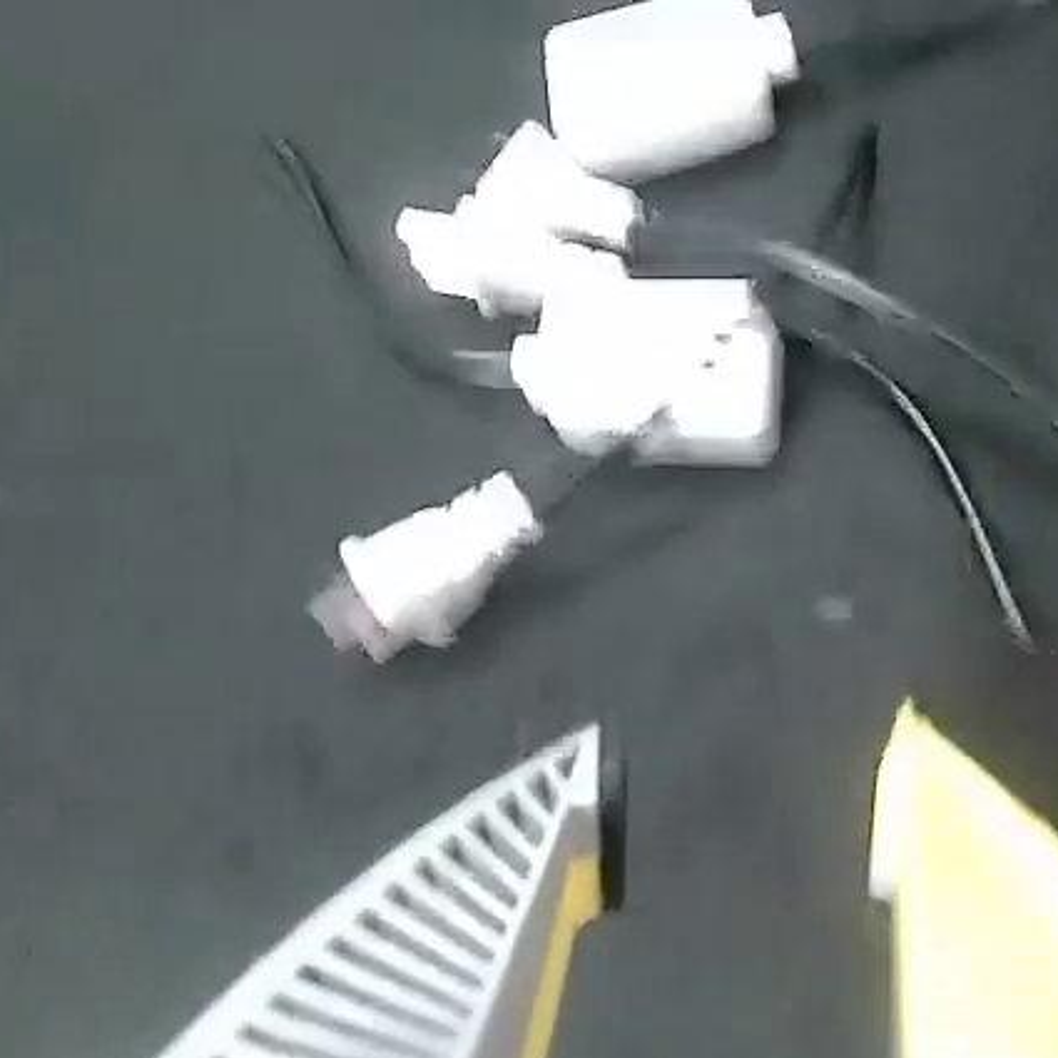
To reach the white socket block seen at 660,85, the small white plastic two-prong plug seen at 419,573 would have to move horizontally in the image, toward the right.
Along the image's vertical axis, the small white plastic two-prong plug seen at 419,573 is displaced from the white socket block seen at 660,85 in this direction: down.
